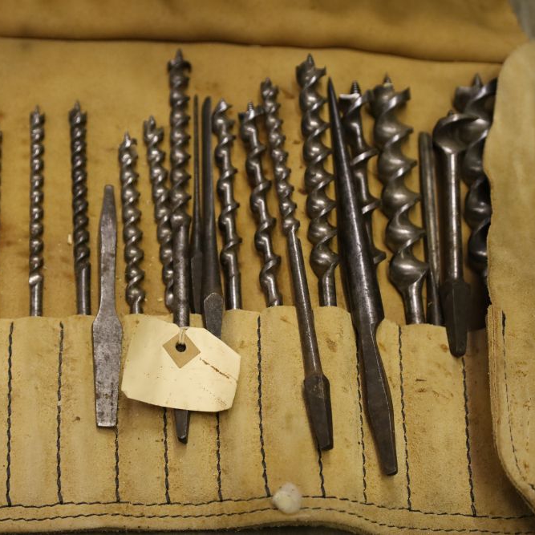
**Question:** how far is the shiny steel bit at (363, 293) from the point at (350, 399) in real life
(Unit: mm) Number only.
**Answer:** 61

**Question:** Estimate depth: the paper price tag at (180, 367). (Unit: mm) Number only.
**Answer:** 497

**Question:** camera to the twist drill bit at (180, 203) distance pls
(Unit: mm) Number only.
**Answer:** 564

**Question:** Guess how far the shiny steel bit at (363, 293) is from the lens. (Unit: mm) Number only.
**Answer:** 525

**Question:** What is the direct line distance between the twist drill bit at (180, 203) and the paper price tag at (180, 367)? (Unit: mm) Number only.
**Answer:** 112

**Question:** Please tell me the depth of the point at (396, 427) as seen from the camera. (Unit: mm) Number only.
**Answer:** 504

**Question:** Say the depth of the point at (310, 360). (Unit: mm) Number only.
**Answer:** 504

